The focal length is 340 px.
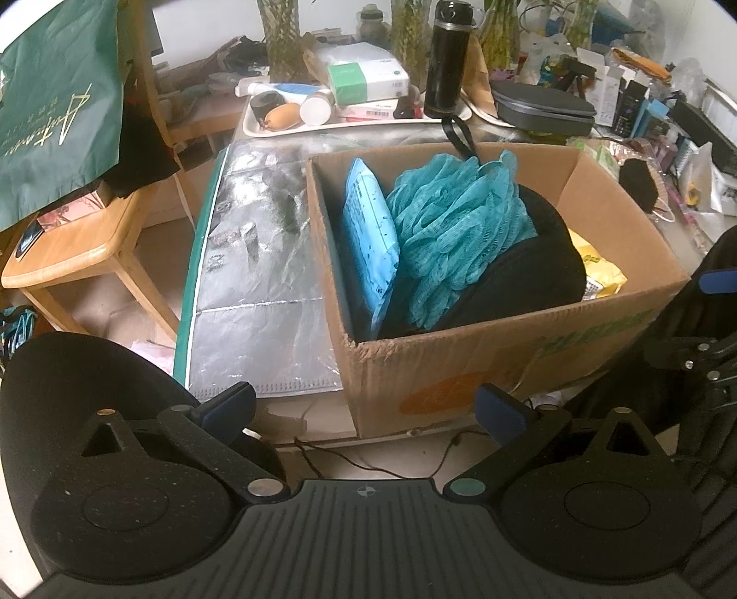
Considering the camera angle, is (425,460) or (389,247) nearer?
(389,247)

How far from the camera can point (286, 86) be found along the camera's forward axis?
56.2cm

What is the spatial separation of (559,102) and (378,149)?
513 mm

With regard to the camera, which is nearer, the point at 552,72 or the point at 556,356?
the point at 556,356

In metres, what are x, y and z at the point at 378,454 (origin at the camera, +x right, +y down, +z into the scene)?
(0.026, 0.316, 0.684)

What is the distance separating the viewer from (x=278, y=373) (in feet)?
1.05

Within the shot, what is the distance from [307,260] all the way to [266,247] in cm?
5.9

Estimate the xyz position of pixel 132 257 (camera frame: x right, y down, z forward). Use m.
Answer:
(-0.441, -0.091, 0.531)

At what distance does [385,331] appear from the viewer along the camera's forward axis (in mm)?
201

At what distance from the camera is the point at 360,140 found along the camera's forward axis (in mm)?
528

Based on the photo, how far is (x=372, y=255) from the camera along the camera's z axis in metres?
0.19

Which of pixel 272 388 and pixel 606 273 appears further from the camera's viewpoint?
pixel 272 388

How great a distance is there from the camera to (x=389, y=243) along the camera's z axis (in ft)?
0.57

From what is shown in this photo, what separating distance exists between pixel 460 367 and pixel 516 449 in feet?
0.35

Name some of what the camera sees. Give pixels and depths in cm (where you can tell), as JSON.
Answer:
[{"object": "blue wipes pack", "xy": [371, 240], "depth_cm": 18.9}, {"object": "green bag", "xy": [55, 111]}, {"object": "wooden stool", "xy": [78, 240], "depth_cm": 45.8}, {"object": "teal mesh bath puff", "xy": [456, 217]}, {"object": "cardboard box", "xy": [507, 350], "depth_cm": 17.2}, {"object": "yellow wipes pack", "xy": [599, 272], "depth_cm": 22.5}]

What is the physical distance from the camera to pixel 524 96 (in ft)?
1.64

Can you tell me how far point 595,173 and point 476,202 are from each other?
17.5cm

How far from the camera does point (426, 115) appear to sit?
0.57 meters
